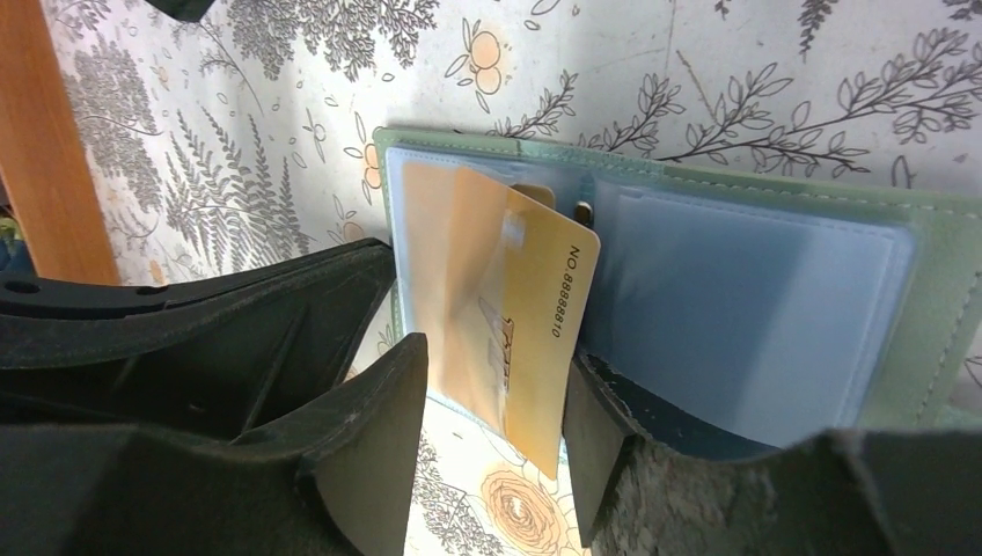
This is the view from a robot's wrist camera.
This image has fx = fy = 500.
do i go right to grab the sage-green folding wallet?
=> yes
